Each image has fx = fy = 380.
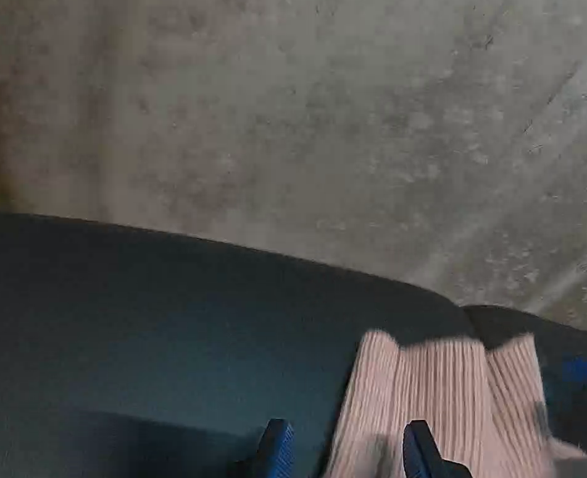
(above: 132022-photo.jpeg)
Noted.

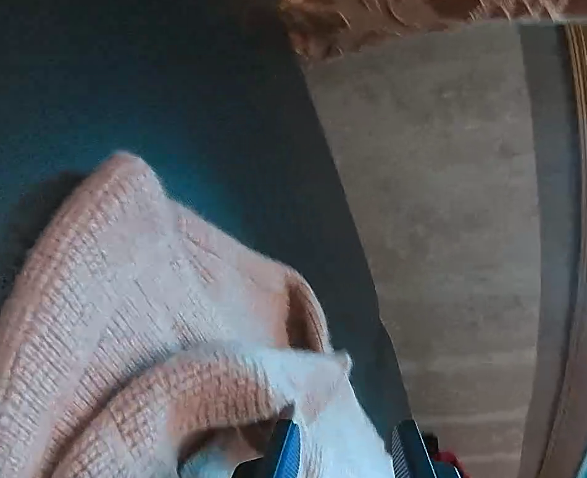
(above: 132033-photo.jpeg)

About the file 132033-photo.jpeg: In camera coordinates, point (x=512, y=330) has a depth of five hundred fifty-four millimetres.
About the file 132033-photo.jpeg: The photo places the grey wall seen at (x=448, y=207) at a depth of four hundred eighty-six millimetres.
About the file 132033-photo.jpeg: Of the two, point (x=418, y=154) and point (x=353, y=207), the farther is point (x=353, y=207).
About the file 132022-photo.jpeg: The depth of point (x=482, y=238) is three hundred twenty-nine millimetres.
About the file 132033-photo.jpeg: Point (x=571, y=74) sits three hundred twenty-nine millimetres from the camera.
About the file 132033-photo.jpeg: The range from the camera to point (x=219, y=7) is two hundred twenty-six millimetres.
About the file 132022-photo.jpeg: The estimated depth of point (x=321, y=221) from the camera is three hundred fifteen millimetres.
